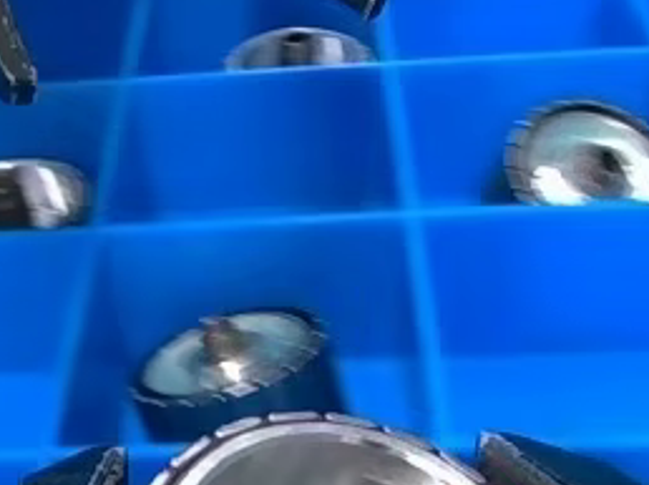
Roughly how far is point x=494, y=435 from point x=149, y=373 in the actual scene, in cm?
7.1 cm.
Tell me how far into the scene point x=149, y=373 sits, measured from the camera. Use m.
0.154 m.
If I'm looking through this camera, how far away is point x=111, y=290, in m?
0.163 m.
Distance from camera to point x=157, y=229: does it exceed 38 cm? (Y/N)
N.
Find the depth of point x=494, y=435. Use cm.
9.8 cm.
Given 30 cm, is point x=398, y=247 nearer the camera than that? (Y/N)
Y.
